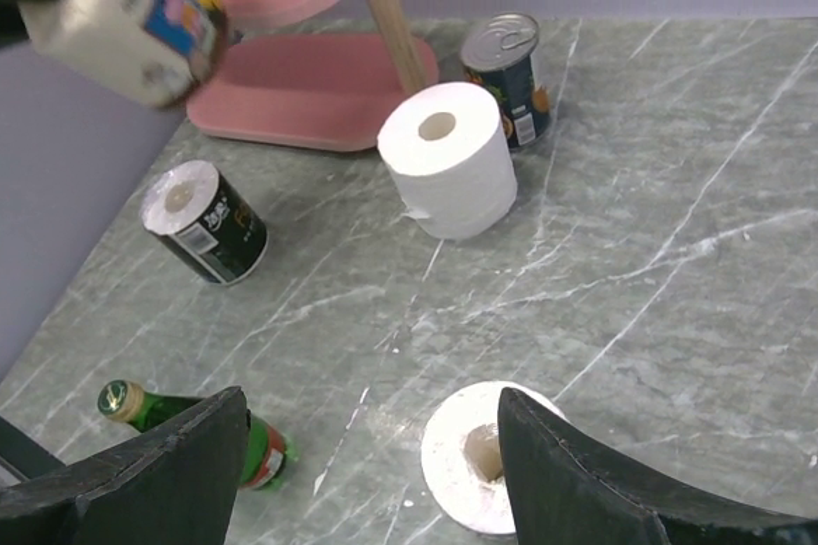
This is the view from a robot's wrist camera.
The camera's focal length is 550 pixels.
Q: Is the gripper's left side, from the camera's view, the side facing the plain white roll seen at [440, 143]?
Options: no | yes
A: no
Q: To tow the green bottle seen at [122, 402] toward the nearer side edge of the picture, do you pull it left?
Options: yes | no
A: yes
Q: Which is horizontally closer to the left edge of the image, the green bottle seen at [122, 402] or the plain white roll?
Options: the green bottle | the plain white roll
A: the green bottle
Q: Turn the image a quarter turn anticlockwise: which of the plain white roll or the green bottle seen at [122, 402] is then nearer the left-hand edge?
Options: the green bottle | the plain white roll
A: the plain white roll
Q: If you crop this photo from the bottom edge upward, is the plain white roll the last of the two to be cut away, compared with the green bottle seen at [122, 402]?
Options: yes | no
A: yes
